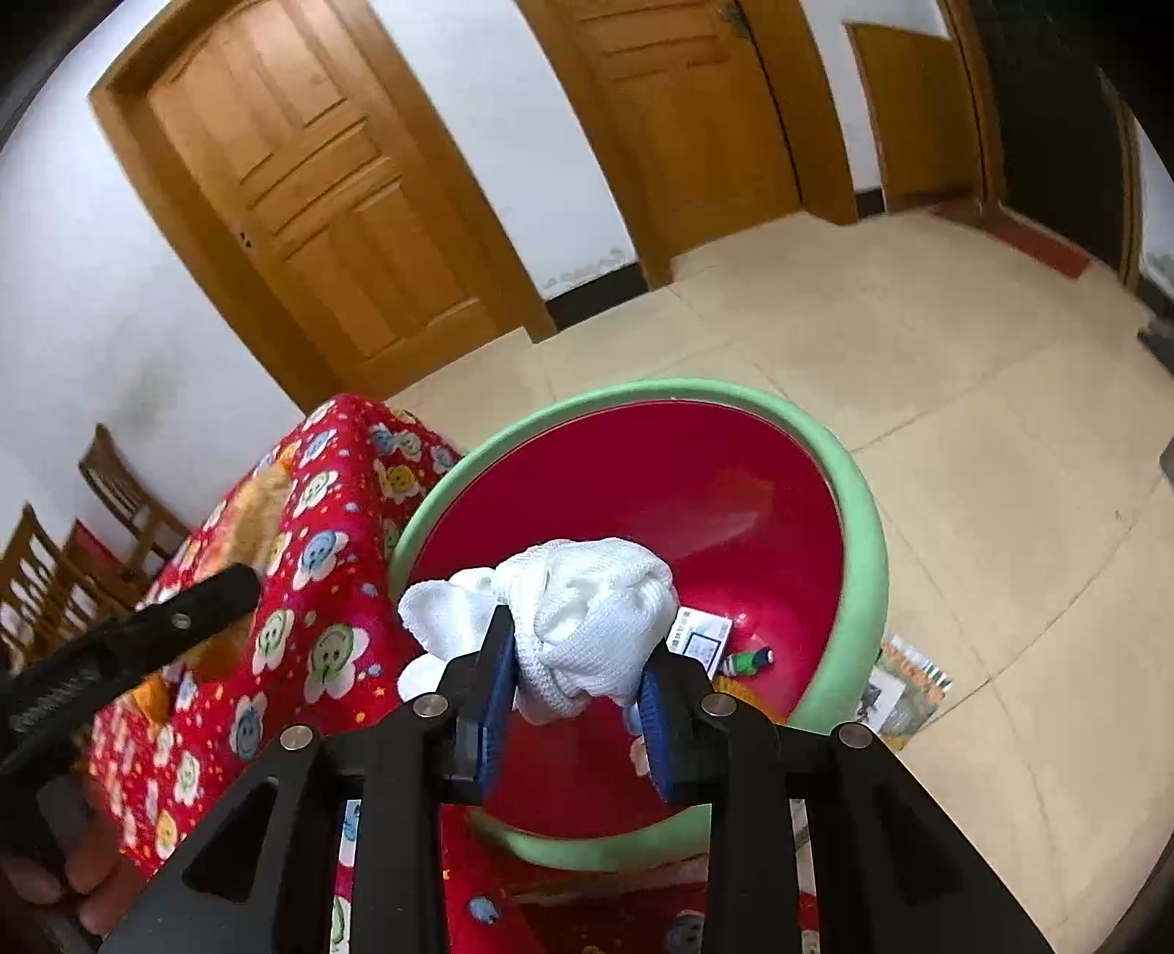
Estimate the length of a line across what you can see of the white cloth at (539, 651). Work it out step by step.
True span ~ 4.1 cm
Opposite edges: (518, 554), (554, 718)
Span in the image = sqrt((554 - 518)**2 + (718 - 554)**2) = 168 px
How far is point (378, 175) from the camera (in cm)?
112.7
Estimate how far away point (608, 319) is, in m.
1.429
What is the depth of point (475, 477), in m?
0.272
